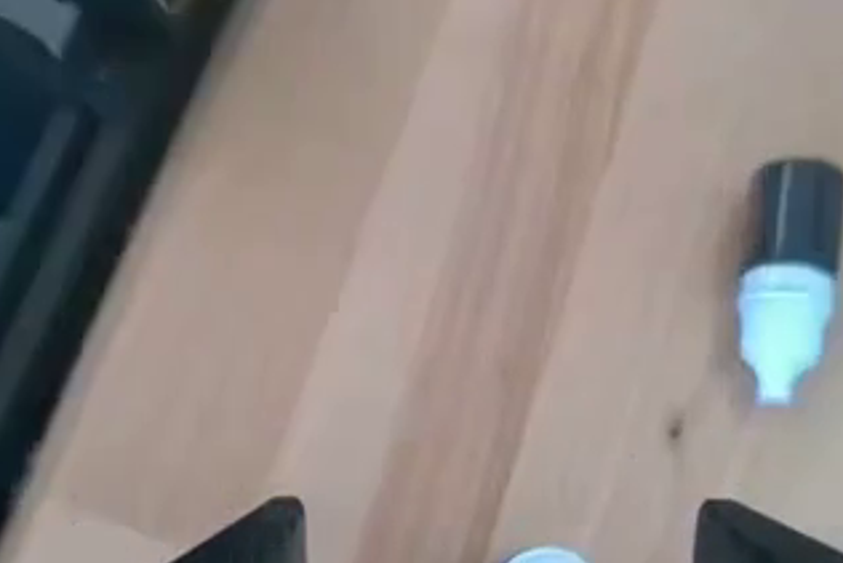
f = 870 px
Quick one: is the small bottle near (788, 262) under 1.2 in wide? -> yes
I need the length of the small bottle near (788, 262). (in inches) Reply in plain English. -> Around 1.9 in long.
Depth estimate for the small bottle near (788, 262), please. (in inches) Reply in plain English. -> Estimated at 6.5 in.
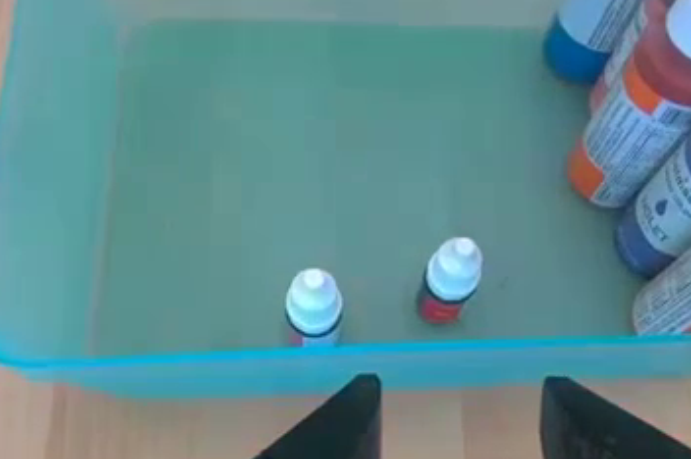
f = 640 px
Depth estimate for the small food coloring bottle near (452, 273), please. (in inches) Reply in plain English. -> Estimated at 8.1 in.
